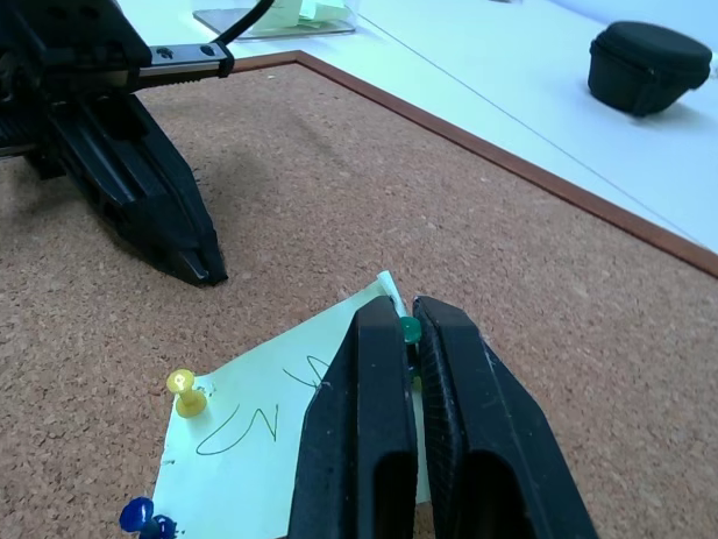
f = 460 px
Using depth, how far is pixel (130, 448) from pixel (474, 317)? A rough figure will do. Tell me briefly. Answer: Going straight from pixel (130, 448) to pixel (474, 317) covers 114 millimeters.
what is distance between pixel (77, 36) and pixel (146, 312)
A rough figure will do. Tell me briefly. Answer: The vector from pixel (77, 36) to pixel (146, 312) has a length of 91 millimeters.
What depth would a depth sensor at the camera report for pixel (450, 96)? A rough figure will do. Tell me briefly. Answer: Looking through the camera, pixel (450, 96) is about 379 millimeters away.
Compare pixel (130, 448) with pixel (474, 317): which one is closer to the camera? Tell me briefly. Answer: Of pixel (130, 448) and pixel (474, 317), the one in front from the camera's view is pixel (130, 448).
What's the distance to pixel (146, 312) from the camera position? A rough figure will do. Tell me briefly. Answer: From the lens, pixel (146, 312) is about 147 millimeters away.
